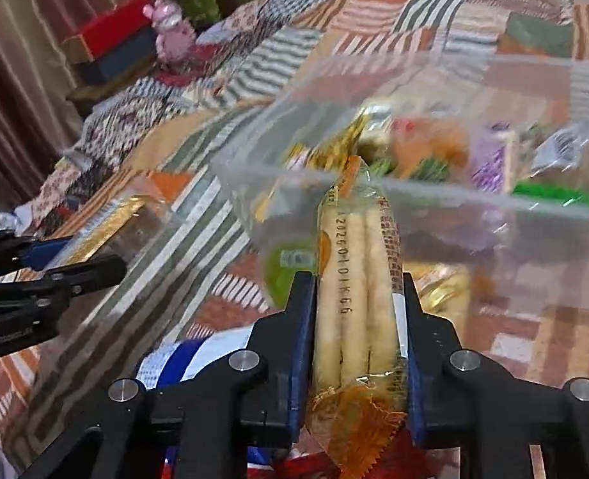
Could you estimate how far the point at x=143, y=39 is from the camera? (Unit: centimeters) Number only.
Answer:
104.0
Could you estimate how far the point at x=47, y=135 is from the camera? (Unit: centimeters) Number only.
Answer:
147.1
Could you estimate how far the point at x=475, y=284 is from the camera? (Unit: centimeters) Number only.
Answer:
17.8
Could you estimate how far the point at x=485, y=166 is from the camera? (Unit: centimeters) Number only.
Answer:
22.3
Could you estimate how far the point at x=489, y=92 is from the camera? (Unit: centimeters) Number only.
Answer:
25.3
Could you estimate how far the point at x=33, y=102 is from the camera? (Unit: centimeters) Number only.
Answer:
136.2
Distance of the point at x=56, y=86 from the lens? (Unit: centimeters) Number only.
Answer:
142.2
